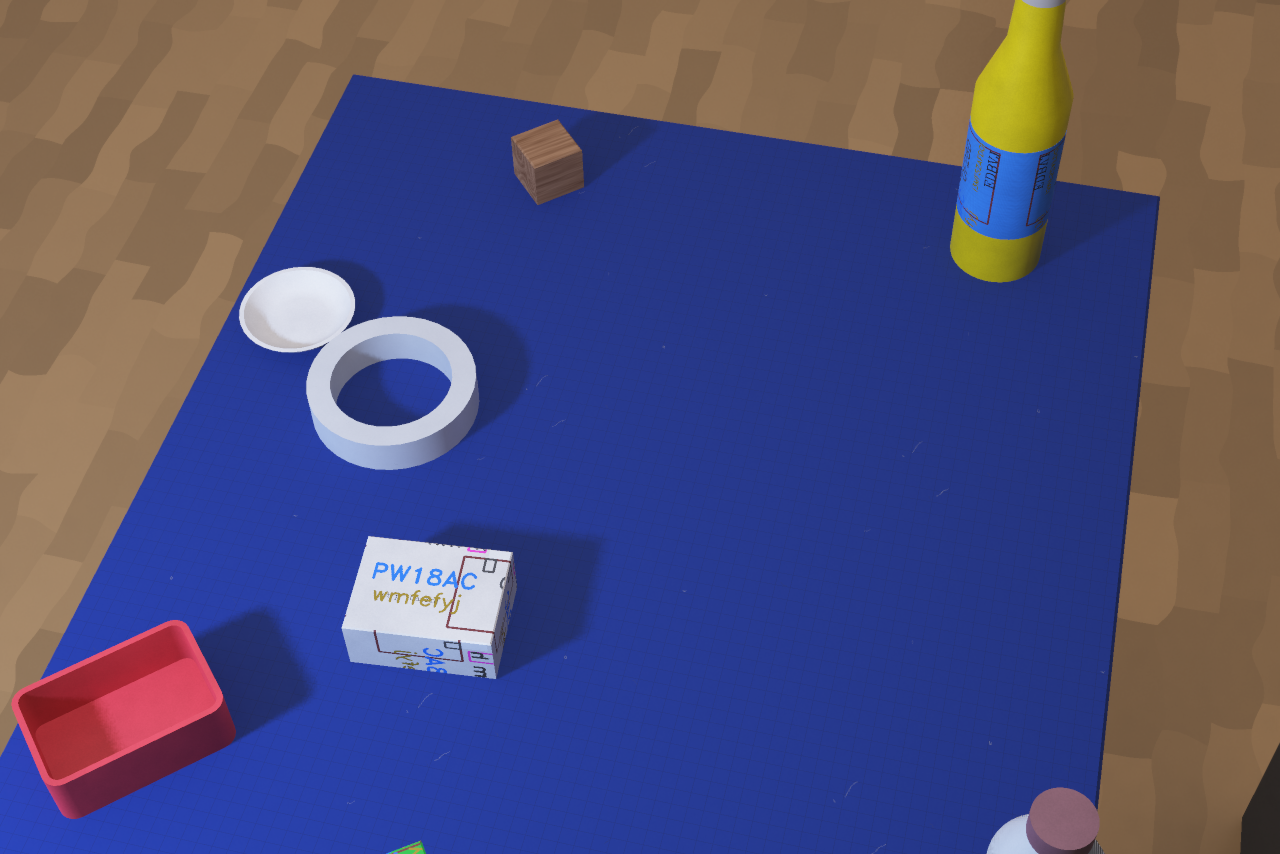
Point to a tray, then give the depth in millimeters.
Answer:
[123, 718], 1032 millimeters

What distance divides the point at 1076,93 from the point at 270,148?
3.668ft

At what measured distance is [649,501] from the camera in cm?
112.3

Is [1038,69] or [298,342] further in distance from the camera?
[298,342]

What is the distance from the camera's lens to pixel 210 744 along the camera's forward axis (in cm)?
101.4

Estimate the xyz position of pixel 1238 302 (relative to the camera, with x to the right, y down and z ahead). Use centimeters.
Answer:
(75.2, -15.6, 233.8)

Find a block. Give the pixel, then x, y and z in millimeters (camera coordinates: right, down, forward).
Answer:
[547,162], at (-63, -179, 1259)

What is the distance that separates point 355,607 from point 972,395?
0.410 m

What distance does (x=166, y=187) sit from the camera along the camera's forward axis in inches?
98.68

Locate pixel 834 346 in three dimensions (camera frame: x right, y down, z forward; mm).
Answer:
(125, -52, 1198)

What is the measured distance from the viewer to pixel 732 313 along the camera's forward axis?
121.8 centimetres

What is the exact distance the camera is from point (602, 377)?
3.890 feet

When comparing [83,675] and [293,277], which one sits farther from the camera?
[293,277]

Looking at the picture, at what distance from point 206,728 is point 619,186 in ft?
1.617

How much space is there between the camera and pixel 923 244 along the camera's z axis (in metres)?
1.254

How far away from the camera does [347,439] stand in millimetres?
1127

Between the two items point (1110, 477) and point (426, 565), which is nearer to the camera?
point (426, 565)

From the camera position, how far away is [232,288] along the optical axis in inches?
93.96

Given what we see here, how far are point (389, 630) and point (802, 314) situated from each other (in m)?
0.361
